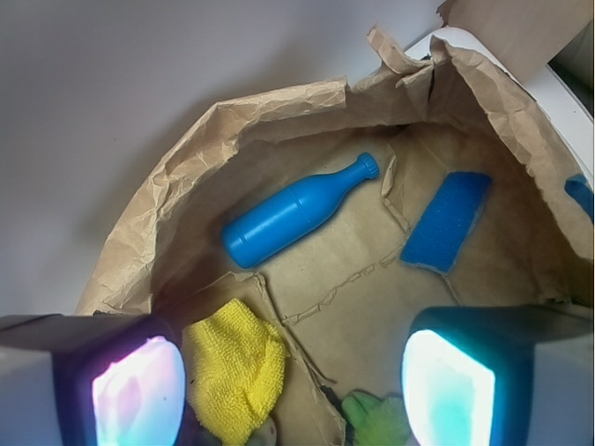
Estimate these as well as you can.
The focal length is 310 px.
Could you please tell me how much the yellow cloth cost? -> I'm sorry, but I can't tell the price of the yellow cloth from a photo.
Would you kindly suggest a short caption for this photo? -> Colourful items inside a brown paper bag
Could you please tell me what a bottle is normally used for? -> A bottle is normally used for holding and pouring liquids.
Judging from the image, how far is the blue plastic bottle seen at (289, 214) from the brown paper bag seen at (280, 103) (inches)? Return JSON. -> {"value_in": 3}
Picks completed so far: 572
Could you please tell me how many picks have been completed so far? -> 572 picks
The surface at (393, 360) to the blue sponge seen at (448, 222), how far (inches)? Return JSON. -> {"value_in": 4}
